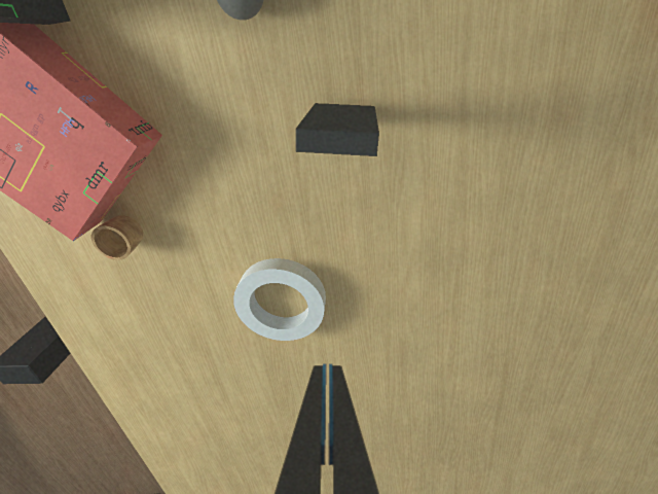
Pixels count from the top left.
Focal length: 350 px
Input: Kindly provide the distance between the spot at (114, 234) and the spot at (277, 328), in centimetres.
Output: 23.4
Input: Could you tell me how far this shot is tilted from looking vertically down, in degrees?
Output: 31
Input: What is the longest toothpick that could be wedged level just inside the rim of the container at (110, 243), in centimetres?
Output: 3.8
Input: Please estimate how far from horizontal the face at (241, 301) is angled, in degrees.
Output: 0
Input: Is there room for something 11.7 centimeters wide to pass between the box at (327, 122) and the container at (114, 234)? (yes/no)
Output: yes
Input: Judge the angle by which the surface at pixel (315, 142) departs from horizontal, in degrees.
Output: 0
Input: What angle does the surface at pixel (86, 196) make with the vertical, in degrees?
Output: 90
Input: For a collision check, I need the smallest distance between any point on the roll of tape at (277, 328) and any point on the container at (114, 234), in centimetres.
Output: 12.8
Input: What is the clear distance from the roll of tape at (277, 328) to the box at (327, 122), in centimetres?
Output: 17.0
